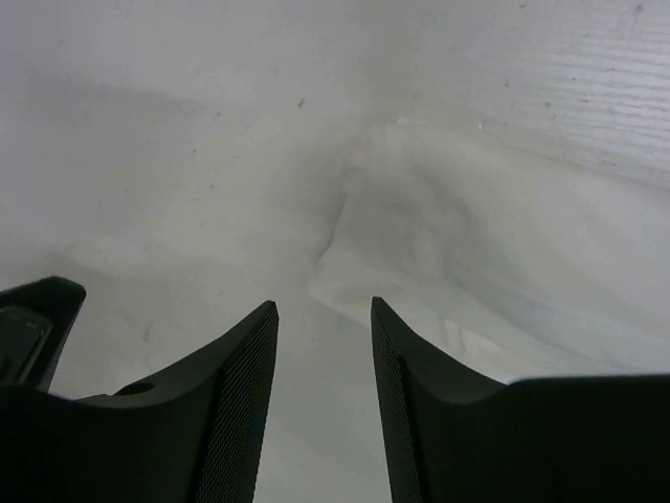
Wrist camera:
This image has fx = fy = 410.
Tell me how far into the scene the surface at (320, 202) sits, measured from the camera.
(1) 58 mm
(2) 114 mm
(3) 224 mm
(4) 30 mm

(3)

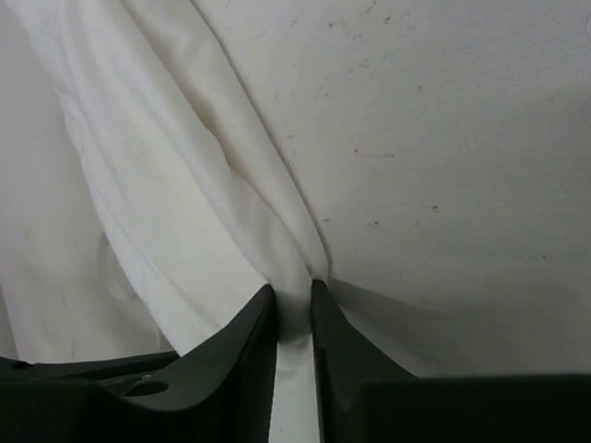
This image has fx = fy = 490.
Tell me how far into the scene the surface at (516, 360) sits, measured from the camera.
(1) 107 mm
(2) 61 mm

(1)

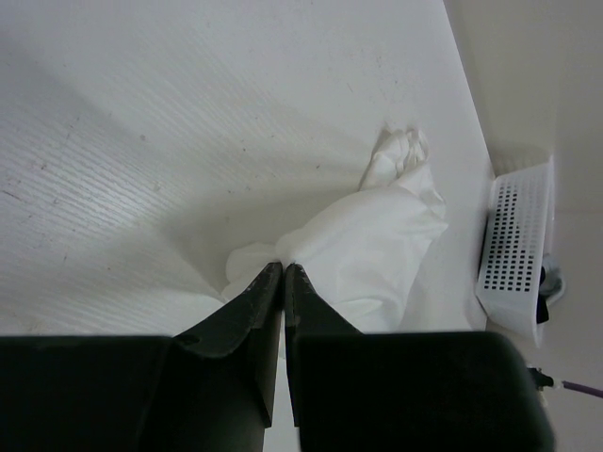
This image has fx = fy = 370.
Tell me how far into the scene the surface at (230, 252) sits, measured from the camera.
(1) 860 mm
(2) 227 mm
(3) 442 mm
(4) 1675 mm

(2)

